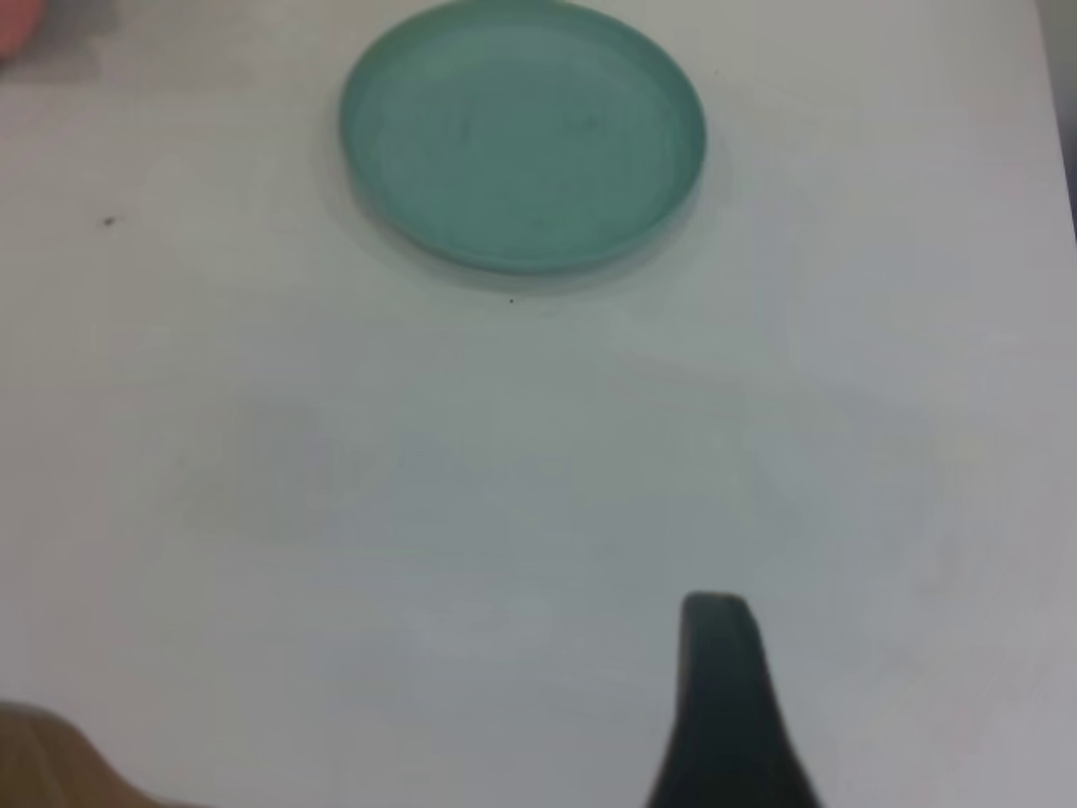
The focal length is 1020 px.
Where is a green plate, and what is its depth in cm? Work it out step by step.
Location: (522, 137)
Edge pixels: (342, 138), (705, 138)
Span in the image = 705 - 342 = 363 px
Actual span ~ 20.2 cm
Distance = focal length * actual span / span in the image = 1020 * 20.2 / 363 = 56.8 cm
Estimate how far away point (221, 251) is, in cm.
53.3
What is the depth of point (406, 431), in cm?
48.6
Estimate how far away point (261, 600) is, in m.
0.44
